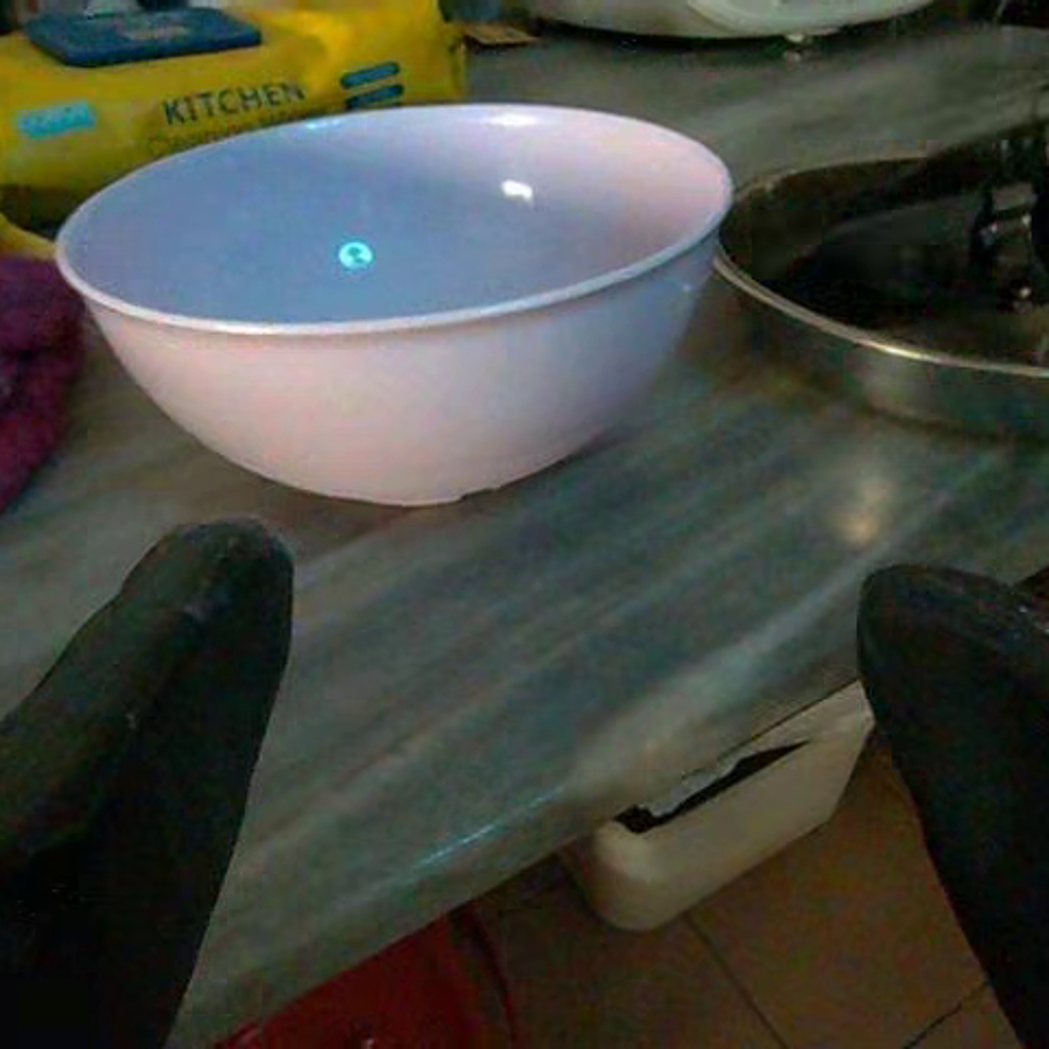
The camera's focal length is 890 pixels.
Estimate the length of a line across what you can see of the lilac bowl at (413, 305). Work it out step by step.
Actual size ≈ 11.3 cm
Edges: (86, 305), (693, 305)
Apparent size = 693 − 86 = 607 px
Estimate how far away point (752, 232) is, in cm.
27.5
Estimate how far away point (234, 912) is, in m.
0.135
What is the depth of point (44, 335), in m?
0.247
